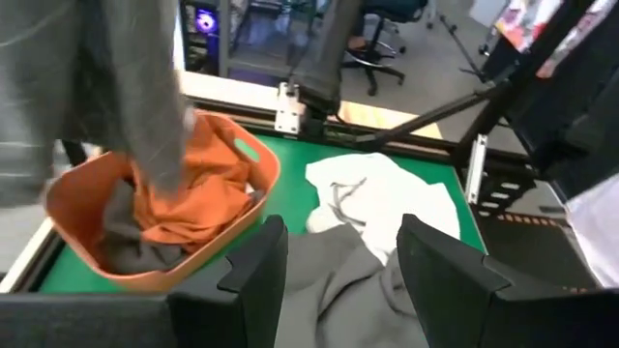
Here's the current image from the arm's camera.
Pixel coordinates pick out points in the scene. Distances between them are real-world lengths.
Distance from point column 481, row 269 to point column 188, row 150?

481 mm

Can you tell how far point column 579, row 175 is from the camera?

1890 mm

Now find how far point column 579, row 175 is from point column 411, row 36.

2180 mm

